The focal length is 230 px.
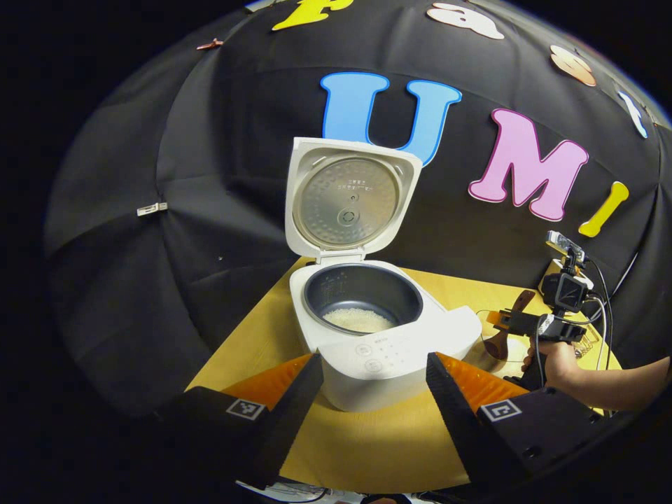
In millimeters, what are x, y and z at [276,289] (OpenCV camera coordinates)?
(-162, 112, 584)

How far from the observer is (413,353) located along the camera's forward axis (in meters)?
0.21

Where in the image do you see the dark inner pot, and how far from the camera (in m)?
(360, 319), 0.445 m

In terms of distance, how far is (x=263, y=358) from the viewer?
0.36 metres

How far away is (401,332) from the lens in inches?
9.25

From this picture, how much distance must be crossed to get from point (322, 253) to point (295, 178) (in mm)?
180

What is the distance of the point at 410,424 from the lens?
9.21 inches

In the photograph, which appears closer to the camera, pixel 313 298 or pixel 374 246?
pixel 313 298

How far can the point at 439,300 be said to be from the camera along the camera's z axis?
0.59m

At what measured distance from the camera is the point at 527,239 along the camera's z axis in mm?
516

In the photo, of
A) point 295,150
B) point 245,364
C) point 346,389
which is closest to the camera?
point 346,389

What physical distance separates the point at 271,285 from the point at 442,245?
63.0 centimetres

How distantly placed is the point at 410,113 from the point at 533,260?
2.204ft

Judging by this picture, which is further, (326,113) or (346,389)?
(326,113)

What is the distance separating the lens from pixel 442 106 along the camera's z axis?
370 millimetres

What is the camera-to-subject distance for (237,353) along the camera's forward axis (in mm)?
359

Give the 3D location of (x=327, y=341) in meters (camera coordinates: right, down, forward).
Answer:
(-0.015, 0.127, 0.263)

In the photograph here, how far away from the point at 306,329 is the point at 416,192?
1.501ft
